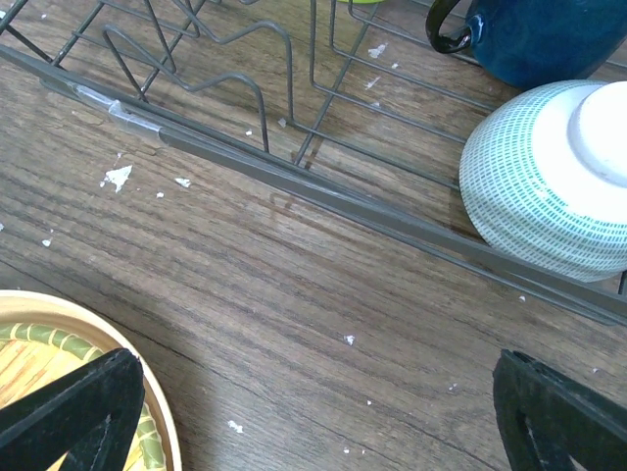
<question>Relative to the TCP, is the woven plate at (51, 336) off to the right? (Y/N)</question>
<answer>N</answer>
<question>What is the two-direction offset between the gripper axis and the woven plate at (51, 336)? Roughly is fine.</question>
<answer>left 0.13 m and down 0.06 m</answer>
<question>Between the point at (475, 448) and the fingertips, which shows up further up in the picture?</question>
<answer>the fingertips</answer>
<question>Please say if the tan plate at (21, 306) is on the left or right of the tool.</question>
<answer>left</answer>
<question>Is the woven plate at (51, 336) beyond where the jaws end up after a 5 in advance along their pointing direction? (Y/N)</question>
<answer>N</answer>
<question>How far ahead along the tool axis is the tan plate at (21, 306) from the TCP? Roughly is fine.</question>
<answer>0.09 m</answer>
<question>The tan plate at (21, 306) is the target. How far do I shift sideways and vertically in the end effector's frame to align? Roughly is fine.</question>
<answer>left 0.16 m and down 0.05 m</answer>
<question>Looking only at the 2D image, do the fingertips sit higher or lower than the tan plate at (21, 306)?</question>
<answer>lower</answer>
